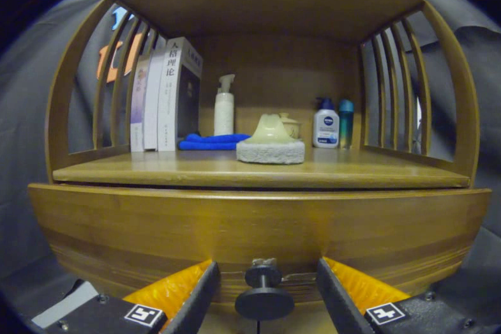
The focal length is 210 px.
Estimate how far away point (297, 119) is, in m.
0.483
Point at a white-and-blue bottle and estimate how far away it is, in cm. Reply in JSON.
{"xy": [326, 117], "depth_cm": 44.2}
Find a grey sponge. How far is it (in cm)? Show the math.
Location: (254, 152)
Endpoints: (237, 152), (304, 152)
Apparent span = 304 − 237 = 67 px
Physical span ≈ 6.6 cm
Distance = focal length × physical span / apparent span = 210 × 6.6 / 67 = 20.7 cm
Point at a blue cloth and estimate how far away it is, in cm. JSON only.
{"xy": [224, 142], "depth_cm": 34.8}
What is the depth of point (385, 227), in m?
0.142
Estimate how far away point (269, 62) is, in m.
0.434
